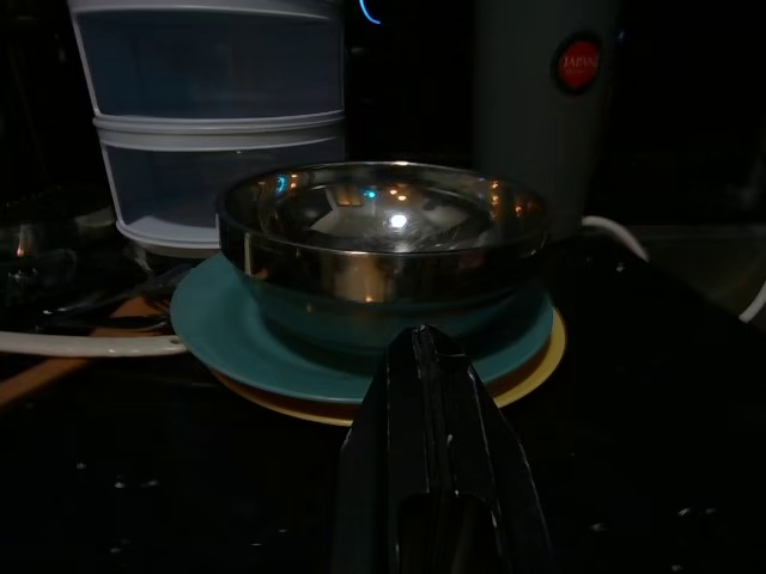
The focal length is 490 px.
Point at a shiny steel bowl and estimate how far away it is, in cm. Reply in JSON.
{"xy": [352, 254], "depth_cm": 19.8}
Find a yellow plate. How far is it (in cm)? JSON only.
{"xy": [528, 377], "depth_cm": 23.6}
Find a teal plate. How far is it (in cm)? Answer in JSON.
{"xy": [219, 323], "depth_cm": 26.1}
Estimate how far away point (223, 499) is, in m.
0.190
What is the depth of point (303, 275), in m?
0.208
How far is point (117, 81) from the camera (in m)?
0.420
